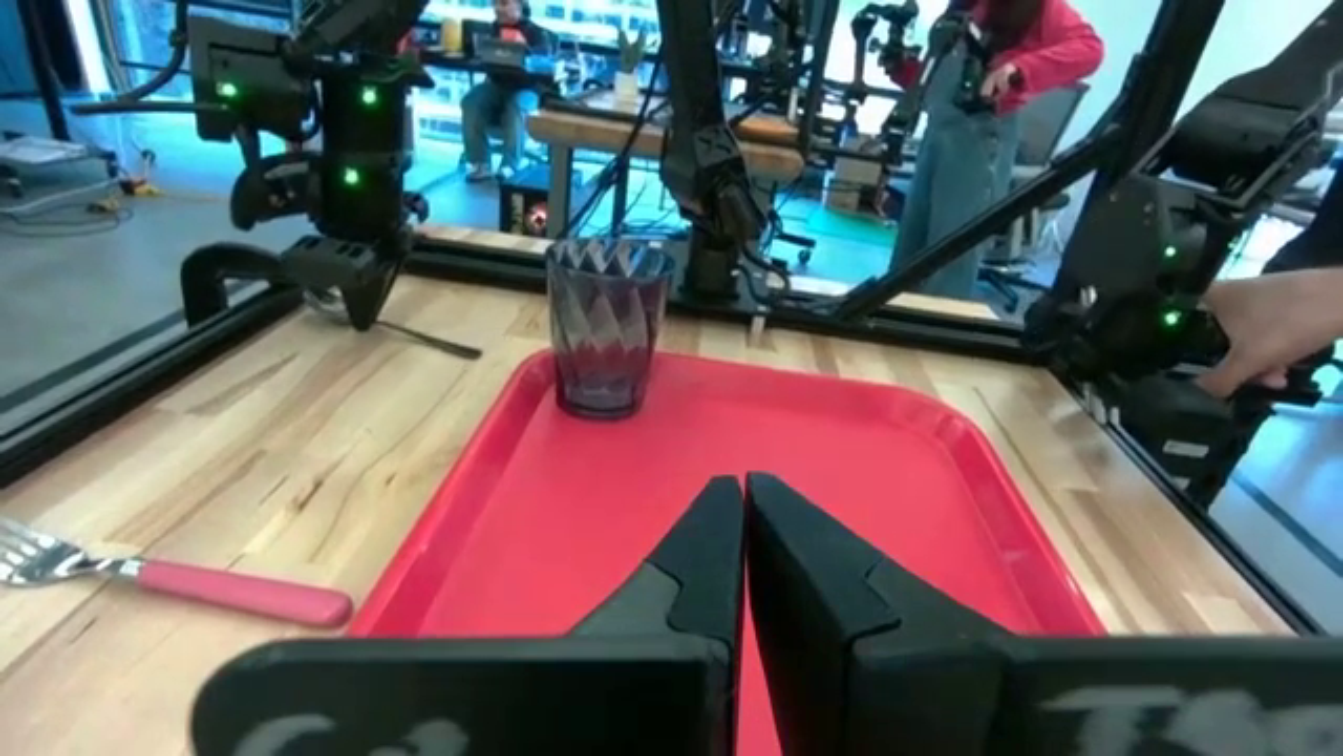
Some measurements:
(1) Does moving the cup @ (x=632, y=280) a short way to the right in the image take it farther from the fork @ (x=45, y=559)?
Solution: yes
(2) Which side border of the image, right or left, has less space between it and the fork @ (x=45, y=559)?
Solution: left
